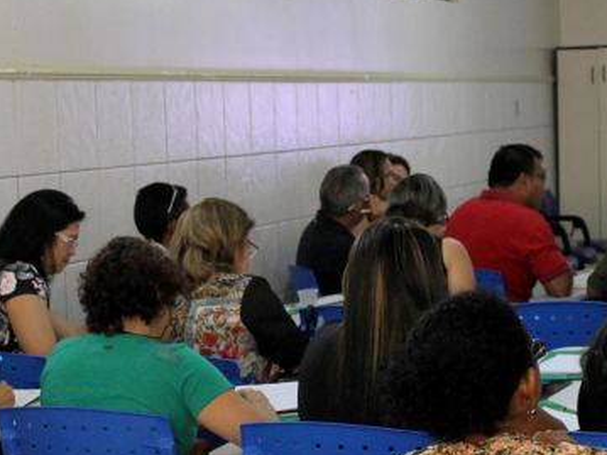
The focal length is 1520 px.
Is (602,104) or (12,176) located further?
(602,104)

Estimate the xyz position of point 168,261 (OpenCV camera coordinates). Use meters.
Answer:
(-0.32, 0.08, 3.67)

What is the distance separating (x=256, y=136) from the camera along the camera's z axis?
7.43m

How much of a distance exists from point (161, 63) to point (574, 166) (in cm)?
652

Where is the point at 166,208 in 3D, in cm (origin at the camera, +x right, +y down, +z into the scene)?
(-52, -7, 592)

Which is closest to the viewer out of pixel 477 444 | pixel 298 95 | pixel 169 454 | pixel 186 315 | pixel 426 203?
pixel 477 444

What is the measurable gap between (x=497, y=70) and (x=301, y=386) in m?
7.76

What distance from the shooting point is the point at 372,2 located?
28.8 ft

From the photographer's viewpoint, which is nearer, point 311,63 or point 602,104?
point 311,63

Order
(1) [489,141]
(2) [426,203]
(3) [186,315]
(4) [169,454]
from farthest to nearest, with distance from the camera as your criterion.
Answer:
(1) [489,141] → (2) [426,203] → (3) [186,315] → (4) [169,454]

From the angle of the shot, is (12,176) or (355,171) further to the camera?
(355,171)

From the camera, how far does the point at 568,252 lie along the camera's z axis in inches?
387

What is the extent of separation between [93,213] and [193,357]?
2.59 m

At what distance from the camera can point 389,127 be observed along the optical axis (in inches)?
354

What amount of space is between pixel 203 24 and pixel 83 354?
141 inches

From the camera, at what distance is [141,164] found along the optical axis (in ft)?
21.2

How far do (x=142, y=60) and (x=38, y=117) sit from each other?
0.83 metres

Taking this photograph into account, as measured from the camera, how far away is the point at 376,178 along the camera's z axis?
7542 mm

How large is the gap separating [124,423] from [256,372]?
1498 millimetres

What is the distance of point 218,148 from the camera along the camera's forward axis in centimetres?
708

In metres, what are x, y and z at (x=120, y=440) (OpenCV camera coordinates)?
(-0.40, 0.46, 3.34)

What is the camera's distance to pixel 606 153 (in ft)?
40.7

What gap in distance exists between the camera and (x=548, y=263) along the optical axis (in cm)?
648
